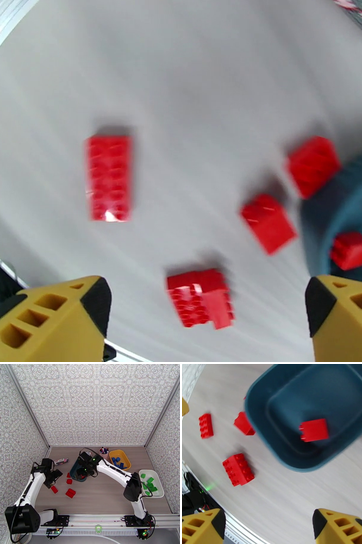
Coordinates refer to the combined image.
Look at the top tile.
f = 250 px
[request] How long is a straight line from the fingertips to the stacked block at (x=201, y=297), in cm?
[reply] 14.0
